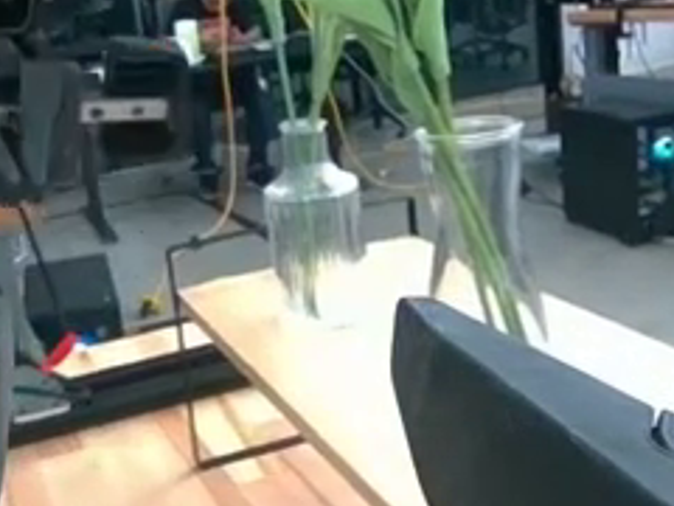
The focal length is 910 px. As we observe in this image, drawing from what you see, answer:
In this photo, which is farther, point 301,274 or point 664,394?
point 301,274

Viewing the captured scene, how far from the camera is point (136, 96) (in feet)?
1.383

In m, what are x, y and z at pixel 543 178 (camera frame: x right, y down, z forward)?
(0.855, -0.330, 4.193)

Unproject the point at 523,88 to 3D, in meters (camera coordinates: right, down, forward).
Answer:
(0.939, -0.867, 5.026)

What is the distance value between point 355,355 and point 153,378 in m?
0.349

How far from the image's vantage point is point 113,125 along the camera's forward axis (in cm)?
42.4

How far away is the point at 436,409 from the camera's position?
0.328 feet

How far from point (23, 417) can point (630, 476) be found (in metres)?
0.751

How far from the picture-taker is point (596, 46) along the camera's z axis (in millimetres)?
3922

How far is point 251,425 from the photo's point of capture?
0.769 meters

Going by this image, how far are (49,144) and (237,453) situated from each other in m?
0.424

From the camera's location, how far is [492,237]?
42.1 centimetres

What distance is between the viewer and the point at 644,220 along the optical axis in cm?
351.0

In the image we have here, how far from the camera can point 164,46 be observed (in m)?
0.423

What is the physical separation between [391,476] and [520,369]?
0.339 meters

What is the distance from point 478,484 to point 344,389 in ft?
1.350

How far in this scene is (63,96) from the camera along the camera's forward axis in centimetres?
37.8

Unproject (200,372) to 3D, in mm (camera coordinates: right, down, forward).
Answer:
(-126, 108, 836)

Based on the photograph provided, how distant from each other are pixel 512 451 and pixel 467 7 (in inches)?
198.88
